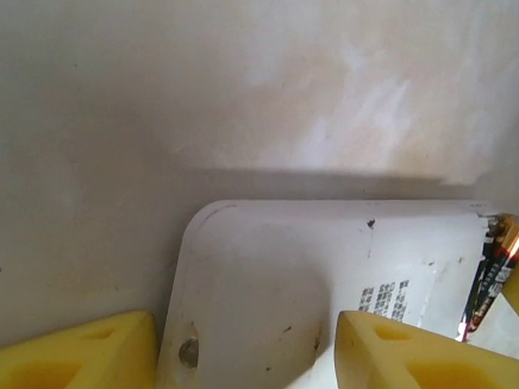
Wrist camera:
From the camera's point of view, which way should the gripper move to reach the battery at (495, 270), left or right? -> right
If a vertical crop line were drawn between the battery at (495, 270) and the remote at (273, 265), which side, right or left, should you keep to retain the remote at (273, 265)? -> left
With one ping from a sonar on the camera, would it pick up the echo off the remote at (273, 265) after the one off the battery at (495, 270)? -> no
